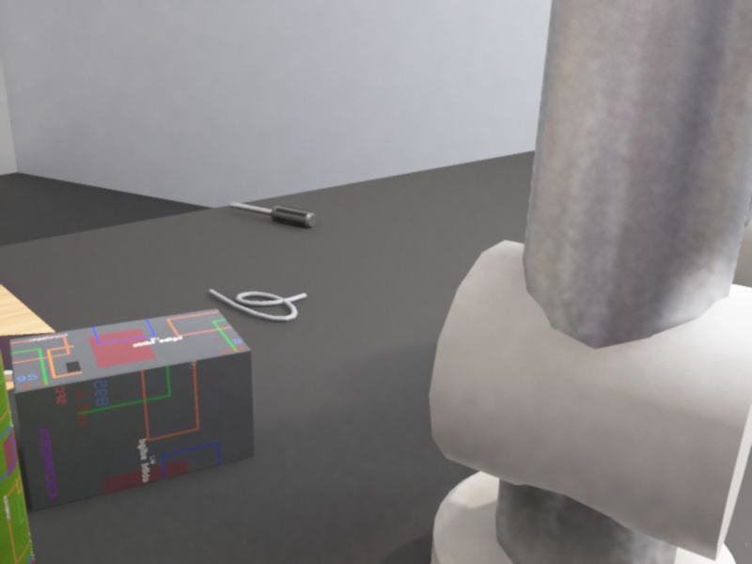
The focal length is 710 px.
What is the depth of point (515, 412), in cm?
26.2
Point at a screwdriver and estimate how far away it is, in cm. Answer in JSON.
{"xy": [283, 214], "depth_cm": 92.6}
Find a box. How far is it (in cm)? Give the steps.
Position in the image: (131, 403)
Opposite edges: (20, 425), (251, 390)
Apparent size = √((251 − 20)² + (425 − 390)²) = 234 px
Actual size ≈ 12.1 cm
Depth = focal length × actual size ÷ apparent size = 710 × 12.1 ÷ 234 = 36.7 cm
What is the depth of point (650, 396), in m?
0.237
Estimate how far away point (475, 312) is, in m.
0.276
